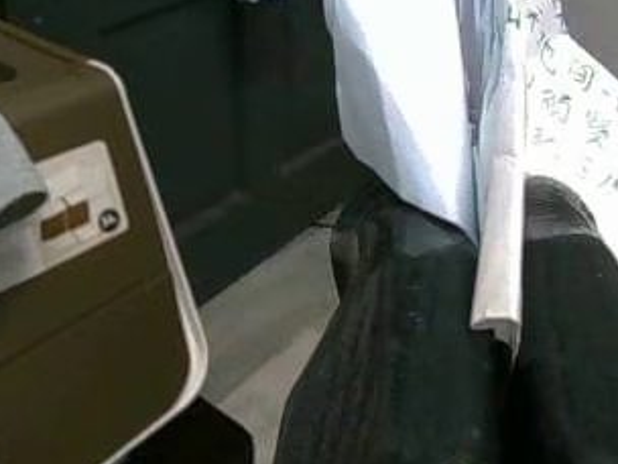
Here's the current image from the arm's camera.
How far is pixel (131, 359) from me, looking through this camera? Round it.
Roughly 46cm from the viewpoint.

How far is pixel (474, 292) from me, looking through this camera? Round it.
Roughly 7cm from the viewpoint.

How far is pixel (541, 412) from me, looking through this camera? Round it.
Roughly 6cm from the viewpoint.

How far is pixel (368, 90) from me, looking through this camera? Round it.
Roughly 9cm from the viewpoint.

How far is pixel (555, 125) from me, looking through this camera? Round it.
Roughly 11cm from the viewpoint.

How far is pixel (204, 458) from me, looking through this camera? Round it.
Roughly 58cm from the viewpoint.

